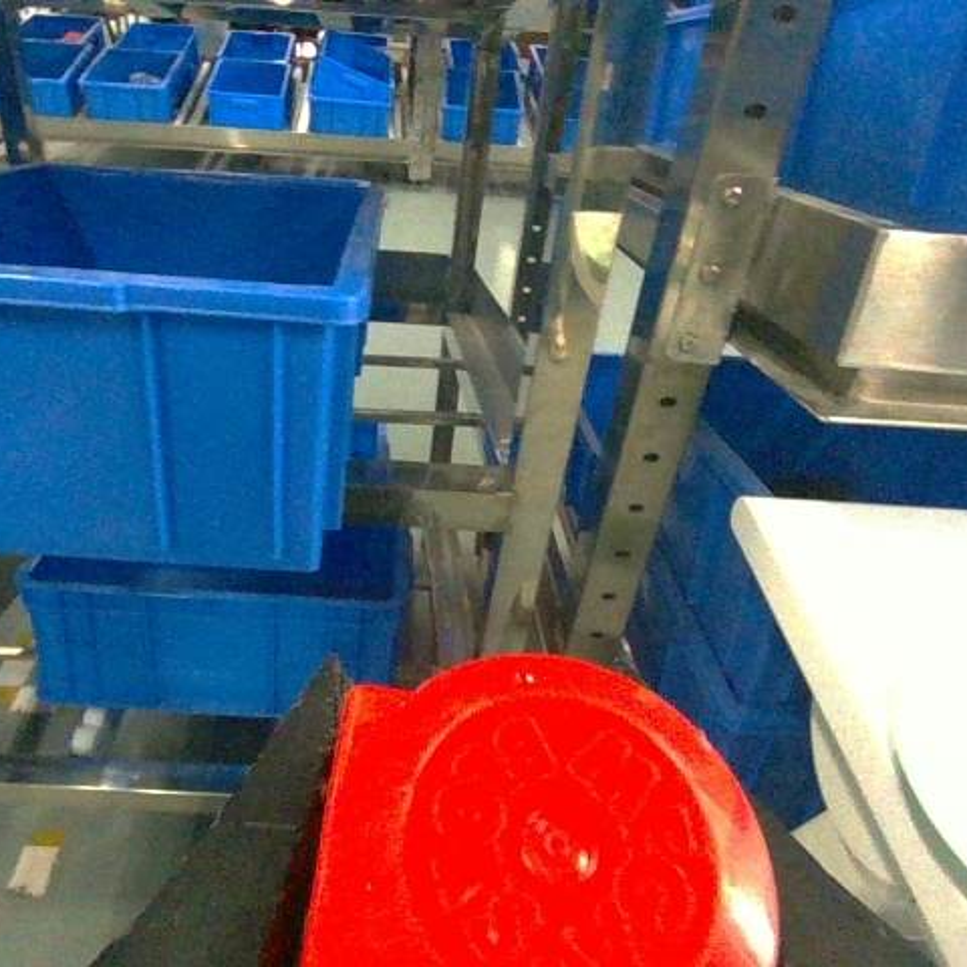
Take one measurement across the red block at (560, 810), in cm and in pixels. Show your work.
Physical size ≈ 3.6 cm
Edges: (327, 810), (752, 810)
Size in pixels = 752 - 327 = 425 px
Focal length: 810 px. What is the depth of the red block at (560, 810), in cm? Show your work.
Depth = focal length * physical size / size in pixels = 810 * 3.6 / 425 = 6.9 cm
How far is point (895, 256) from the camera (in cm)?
39.6
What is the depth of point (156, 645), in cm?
89.4
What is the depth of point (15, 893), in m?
1.013
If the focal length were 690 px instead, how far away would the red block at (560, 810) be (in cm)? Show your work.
Depth = focal length * physical size / size in pixels = 690 * 3.6 / 425 = 5.8 cm
